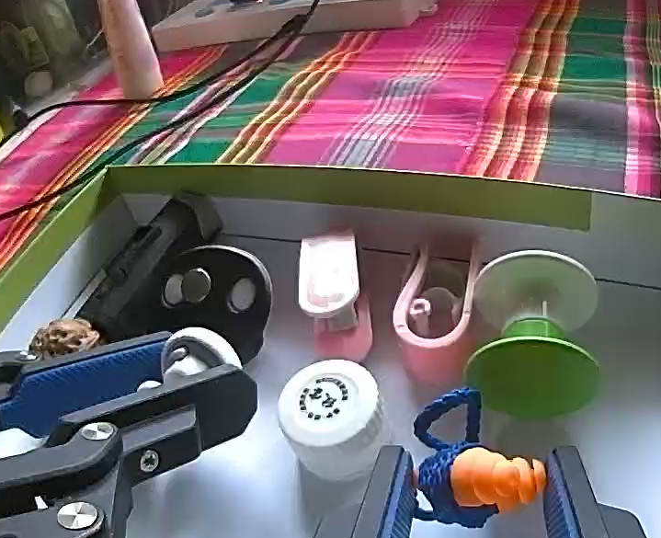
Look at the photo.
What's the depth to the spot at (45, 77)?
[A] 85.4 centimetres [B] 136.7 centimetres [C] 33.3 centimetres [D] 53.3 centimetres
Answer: D
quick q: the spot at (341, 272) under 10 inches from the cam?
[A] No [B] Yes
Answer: B
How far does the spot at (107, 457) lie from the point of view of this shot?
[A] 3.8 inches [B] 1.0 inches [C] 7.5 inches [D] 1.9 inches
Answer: A
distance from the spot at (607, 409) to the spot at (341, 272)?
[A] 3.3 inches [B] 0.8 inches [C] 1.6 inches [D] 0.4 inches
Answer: A
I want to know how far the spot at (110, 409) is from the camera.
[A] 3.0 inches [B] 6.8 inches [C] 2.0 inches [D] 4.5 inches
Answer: D
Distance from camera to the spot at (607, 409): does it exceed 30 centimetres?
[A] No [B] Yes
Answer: A
